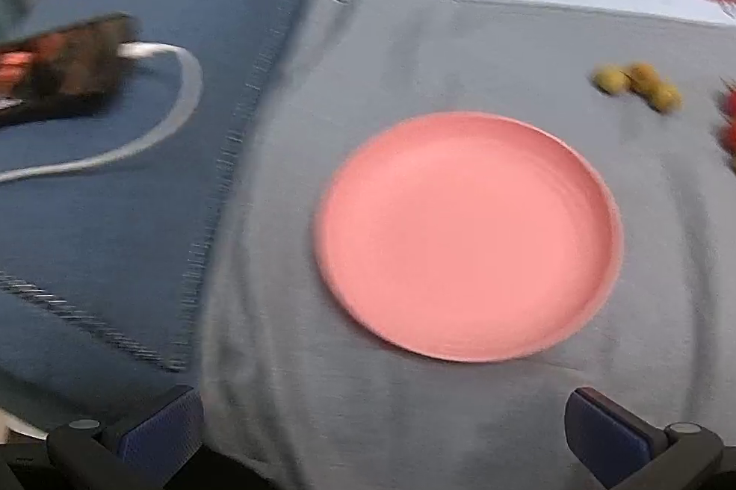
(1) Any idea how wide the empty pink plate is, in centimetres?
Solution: 20.5 cm
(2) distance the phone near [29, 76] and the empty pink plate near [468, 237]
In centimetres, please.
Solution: 30.7 cm
